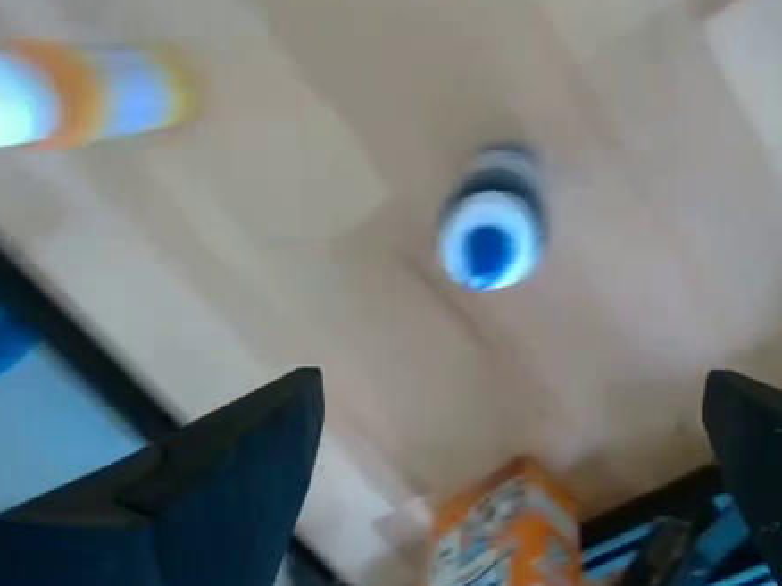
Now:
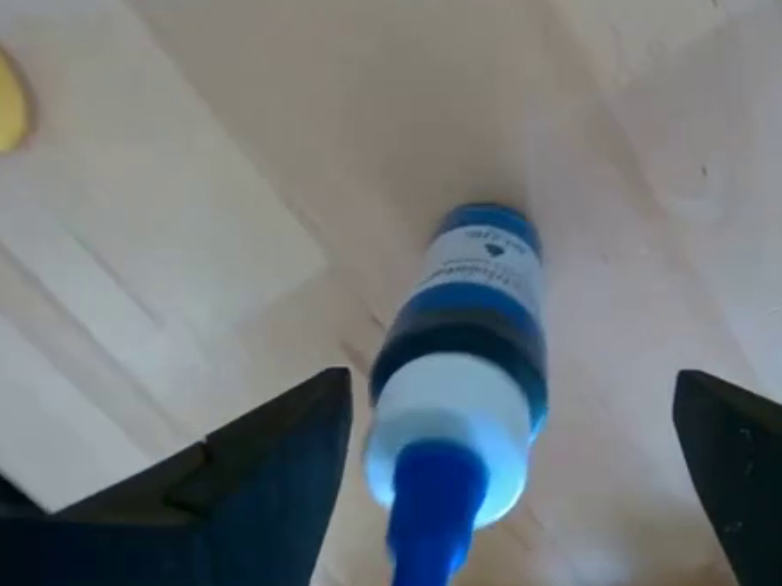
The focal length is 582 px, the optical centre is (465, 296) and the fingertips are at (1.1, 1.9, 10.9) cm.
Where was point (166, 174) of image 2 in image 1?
[283, 137]
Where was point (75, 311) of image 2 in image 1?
[209, 240]
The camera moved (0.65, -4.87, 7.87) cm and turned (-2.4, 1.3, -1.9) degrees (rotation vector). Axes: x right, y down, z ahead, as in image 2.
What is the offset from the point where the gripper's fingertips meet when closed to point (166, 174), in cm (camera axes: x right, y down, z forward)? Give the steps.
Same point in image 1: (283, 137)
Lens distortion: small
Without the rotation = (283, 137) rotated by (2.4, -1.3, 1.9) degrees = (272, 103)
Shift in x = 272 - 166 = 106 px
Pixels from centre = 272 - 465 = -193 px
Depth = (focal length * move right - pixels from centre * move ahead) / shift = (582 * 0.65 - (-193) * 7.87) / 106 = (378.3 - (-1518.91)) / 106 = 1897.21 / 106 = 17.9 cm
Right of the camera = (x - centre x) * depth / focal length = (166 - 465) * 17.9 / 582 = -9.2 cm
Down from the camera = (y - centre y) * depth / focal length = (174 - 296) * 17.9 / 582 = -3.8 cm
From the fingertips = (right, down, depth) - fingertips = (-9.2, -3.8, 17.9) - (1.1, 1.9, 10.9) = (-10.3, -5.7, 7.0) cm
Is that point where the fingertips would close? no
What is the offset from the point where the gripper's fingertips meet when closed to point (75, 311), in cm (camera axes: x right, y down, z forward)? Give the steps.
Same point in image 1: (209, 240)
Lens distortion: small
Without the rotation = (209, 240) rotated by (2.4, -1.3, 1.9) degrees = (194, 206)
Shift in x = 194 - 75 = 119 px
Pixels from centre = 194 - 465 = -271 px
Depth = (focal length * move right - pixels from centre * move ahead) / shift = (582 * 0.65 - (-271) * 7.87) / 119 = (378.3 - (-2132.77)) / 119 = 2511.07 / 119 = 21.1 cm
Right of the camera ≈ -14.3 cm
Down from the camera ≈ 0.6 cm
From the fingertips = (right, down, depth) - fingertips = (-14.3, 0.6, 21.1) - (1.1, 1.9, 10.9) = (-15.4, -1.3, 10.2) cm
Is that point where the fingertips would close? no
